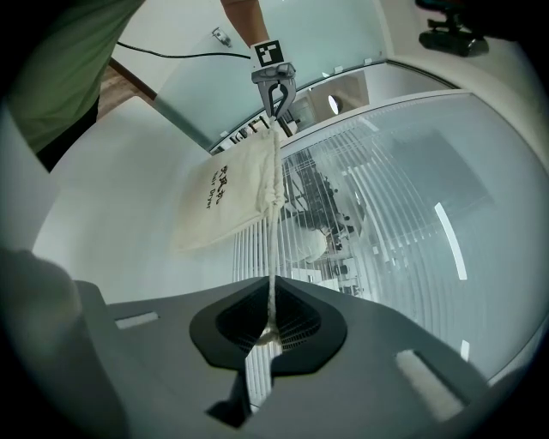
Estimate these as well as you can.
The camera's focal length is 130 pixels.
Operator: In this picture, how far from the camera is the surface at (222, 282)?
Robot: 41.5 cm.
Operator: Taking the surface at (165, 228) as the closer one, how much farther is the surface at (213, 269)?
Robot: 12.2 cm.
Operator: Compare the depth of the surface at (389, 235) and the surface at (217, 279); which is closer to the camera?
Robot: The surface at (389, 235).
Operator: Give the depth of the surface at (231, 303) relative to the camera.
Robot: 6.3 cm.
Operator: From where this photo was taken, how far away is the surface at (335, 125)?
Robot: 40.9 cm.
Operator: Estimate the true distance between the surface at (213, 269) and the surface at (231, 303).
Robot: 41.4 cm.
